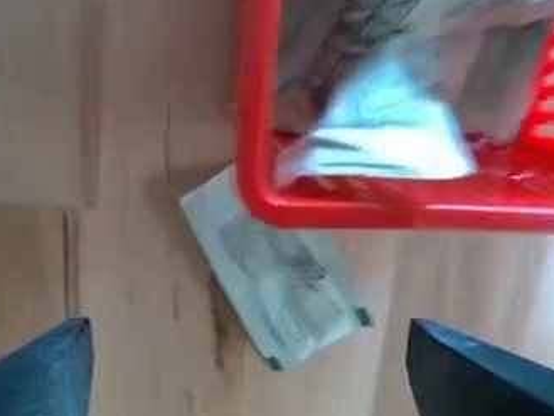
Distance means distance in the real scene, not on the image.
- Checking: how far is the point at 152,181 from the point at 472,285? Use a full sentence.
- The vector from the point at 152,181 to the point at 472,285 has a length of 4.2 in.
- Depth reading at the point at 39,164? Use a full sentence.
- The camera is separated from the point at 39,164 by 5.0 in.
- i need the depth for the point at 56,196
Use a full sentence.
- Relative to the camera, the point at 56,196 sits at a depth of 5.1 in.
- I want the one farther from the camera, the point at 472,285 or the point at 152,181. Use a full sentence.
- Seen from the camera, of the point at 472,285 and the point at 152,181 the further one is the point at 472,285.
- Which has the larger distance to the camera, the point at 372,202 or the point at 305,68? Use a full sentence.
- Of the point at 372,202 and the point at 305,68, the one with the larger depth is the point at 305,68.
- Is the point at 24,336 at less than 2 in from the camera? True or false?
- False.
